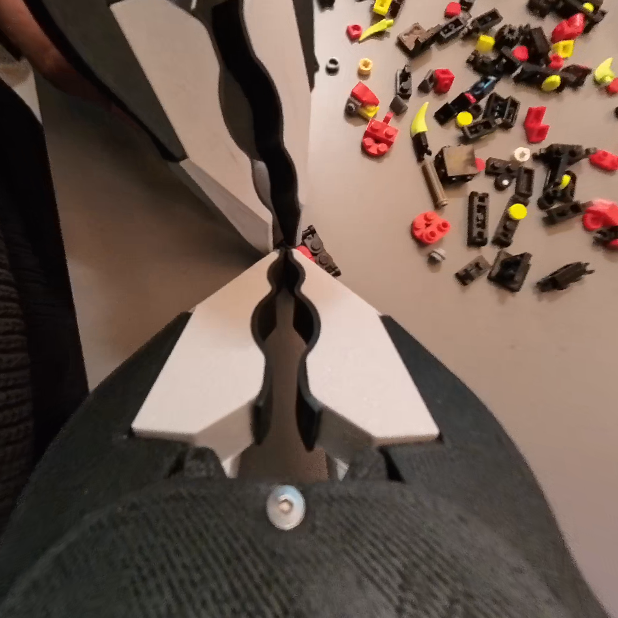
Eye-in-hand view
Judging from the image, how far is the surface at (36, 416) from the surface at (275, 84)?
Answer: 16.7 cm.
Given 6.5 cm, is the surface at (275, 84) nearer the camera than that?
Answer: No.
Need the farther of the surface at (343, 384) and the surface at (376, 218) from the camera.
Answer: The surface at (376, 218).
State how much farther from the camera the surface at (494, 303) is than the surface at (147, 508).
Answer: 12.2 cm.
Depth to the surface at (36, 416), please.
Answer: 13.7 cm.
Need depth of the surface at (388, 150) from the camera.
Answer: 17.4 cm.
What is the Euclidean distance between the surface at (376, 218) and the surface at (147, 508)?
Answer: 15.5 cm.
